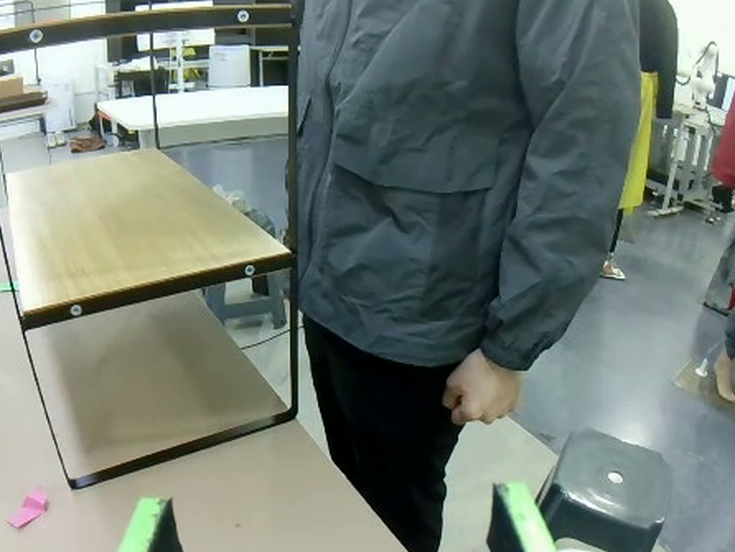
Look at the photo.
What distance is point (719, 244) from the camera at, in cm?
357cm
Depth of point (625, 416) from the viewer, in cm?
184cm
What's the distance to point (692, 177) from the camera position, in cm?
446cm
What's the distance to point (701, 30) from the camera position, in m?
4.49m
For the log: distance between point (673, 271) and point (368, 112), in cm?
302cm
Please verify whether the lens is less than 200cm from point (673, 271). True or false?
False
